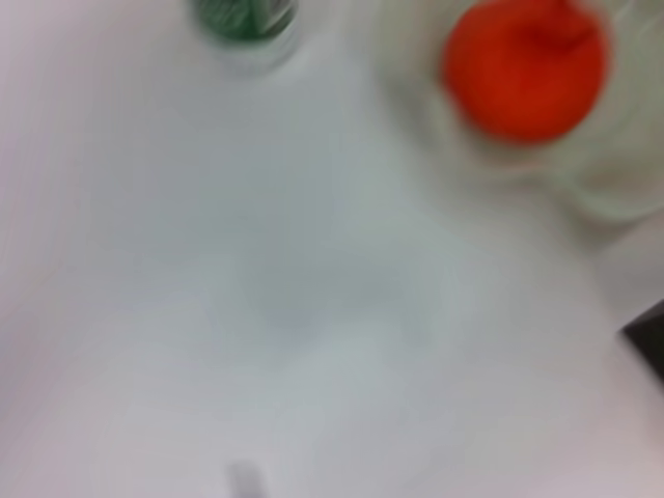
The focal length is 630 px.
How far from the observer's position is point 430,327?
320 millimetres

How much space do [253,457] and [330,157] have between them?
0.162 meters

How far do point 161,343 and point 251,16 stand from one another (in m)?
0.170

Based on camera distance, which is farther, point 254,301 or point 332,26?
point 332,26

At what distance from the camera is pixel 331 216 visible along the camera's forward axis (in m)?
0.338

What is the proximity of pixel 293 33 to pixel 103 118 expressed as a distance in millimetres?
117

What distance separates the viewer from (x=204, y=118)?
0.356m

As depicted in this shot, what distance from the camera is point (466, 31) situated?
12.78 inches

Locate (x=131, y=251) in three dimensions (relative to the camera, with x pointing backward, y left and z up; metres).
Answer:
(-0.332, 0.109, 0.000)

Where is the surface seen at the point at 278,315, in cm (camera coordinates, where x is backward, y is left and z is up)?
(-32.2, 3.1, -3.3)

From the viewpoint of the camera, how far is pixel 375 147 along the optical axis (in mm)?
351

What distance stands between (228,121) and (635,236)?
0.752 ft

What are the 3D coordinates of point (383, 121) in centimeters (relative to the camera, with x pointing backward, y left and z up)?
(-35.6, -2.5, 7.3)

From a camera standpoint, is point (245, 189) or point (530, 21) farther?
point (245, 189)

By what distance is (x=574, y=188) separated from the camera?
334 millimetres

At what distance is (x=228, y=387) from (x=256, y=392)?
0.014 metres

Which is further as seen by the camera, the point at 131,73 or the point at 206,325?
the point at 131,73

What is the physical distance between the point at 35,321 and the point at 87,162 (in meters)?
0.090

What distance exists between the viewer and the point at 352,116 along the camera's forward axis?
35.7 centimetres

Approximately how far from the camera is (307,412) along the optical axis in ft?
1.008

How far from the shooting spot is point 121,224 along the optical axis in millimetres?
337
